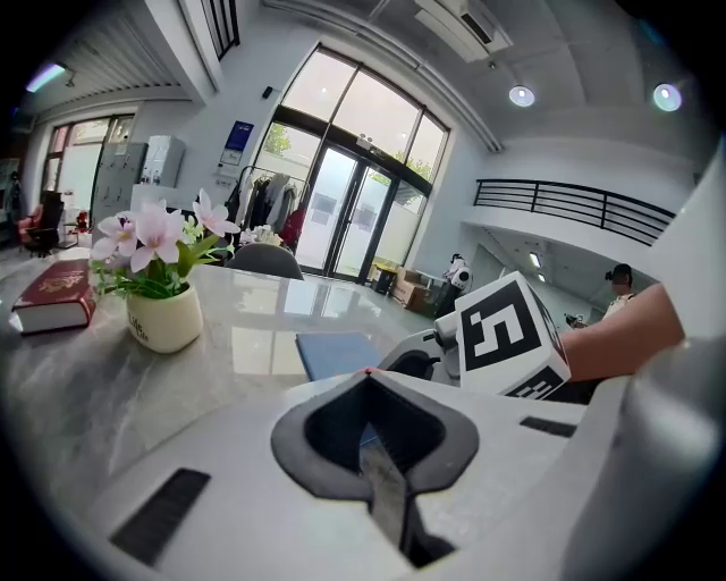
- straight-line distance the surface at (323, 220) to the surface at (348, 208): 55 cm
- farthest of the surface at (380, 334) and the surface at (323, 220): The surface at (323, 220)
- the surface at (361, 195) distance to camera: 317 cm
